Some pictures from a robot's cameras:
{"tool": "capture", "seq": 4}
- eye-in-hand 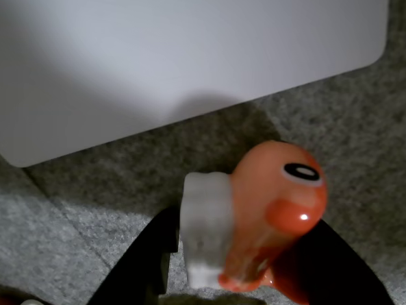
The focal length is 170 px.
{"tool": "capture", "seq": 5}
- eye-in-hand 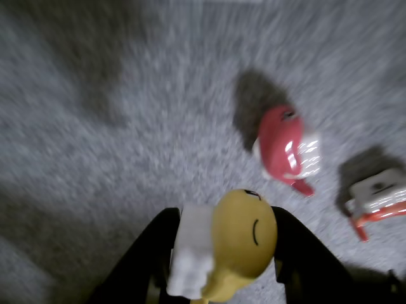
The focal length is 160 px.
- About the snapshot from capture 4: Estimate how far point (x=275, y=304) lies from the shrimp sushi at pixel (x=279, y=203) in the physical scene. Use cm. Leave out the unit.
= 14.9
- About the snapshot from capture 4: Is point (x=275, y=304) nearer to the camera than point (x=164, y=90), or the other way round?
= point (x=164, y=90)
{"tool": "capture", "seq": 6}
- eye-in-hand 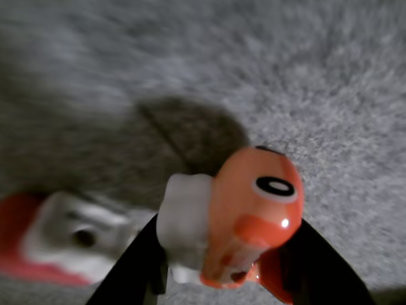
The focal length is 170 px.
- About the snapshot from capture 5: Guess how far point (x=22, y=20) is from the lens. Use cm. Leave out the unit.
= 11.2
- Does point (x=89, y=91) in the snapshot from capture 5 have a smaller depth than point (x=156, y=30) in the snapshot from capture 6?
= Nope
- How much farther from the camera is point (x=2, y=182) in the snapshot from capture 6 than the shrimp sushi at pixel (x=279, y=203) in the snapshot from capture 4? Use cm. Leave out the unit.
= 3.8
